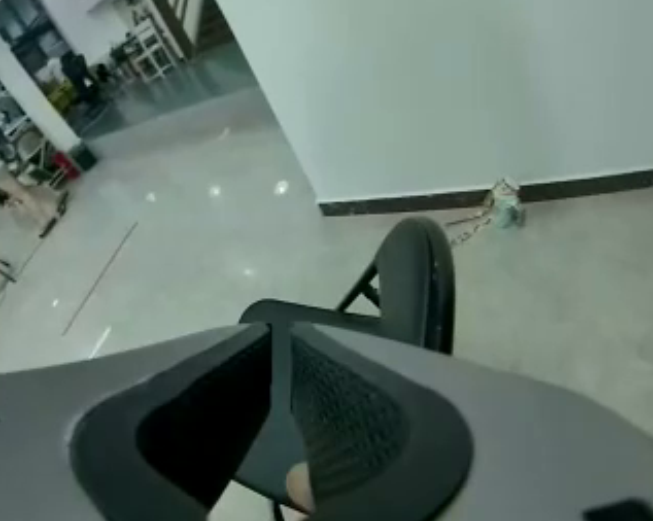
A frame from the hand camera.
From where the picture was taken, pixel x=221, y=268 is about 1.48 m away.
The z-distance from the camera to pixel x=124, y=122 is 2.76 m.
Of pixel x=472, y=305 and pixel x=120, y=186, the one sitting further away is pixel x=120, y=186.
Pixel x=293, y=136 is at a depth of 1.09 m.
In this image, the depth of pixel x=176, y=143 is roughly 2.53 m.
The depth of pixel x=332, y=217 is 1.43 m.
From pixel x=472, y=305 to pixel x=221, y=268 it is 1.08 m.
